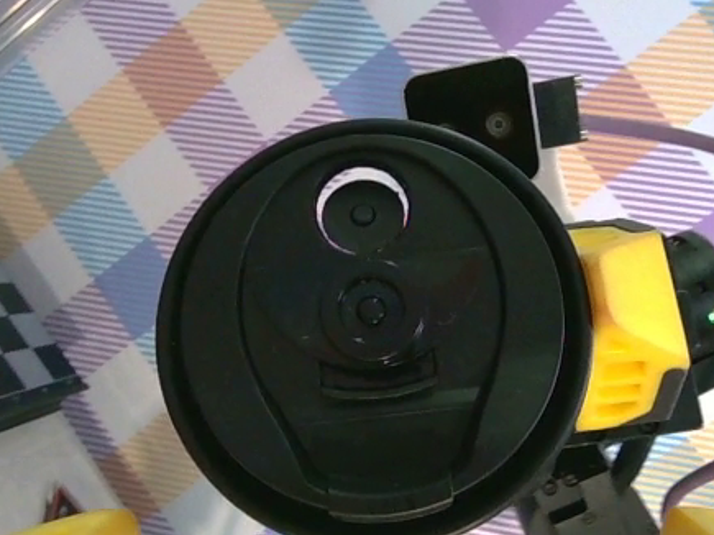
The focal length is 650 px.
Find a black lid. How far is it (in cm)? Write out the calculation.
Pixel: (373, 330)
Edges: (158, 349), (587, 320)
Span in the image = √((587 - 158)² + (349 - 320)²) = 430 px
Actual span ≈ 8.3 cm
Depth = focal length × actual span / span in the image = 650 × 8.3 / 430 = 12.5 cm
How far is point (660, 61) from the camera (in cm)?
66.2
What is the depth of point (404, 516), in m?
0.117
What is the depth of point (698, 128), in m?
0.658
